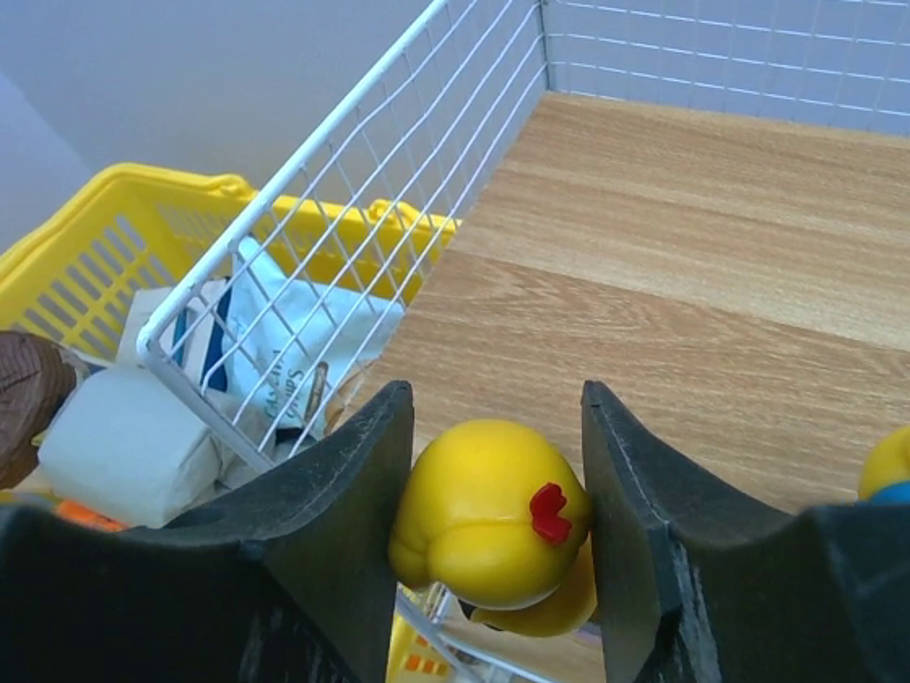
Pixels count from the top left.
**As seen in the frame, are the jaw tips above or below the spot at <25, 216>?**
below

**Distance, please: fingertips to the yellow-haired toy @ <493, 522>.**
4.8 centimetres

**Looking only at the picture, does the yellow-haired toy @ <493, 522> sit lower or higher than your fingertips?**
lower

